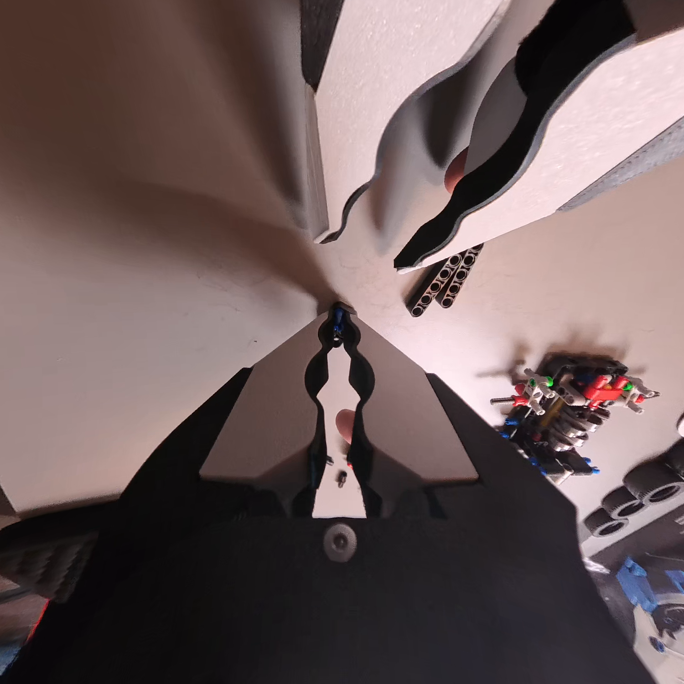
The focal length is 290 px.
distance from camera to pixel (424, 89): 2.5 inches.
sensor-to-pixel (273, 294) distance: 6.0 inches.
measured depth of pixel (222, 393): 3.4 inches.
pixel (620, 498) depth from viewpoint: 12.3 inches.
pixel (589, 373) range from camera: 7.8 inches.
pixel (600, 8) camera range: 2.2 inches.
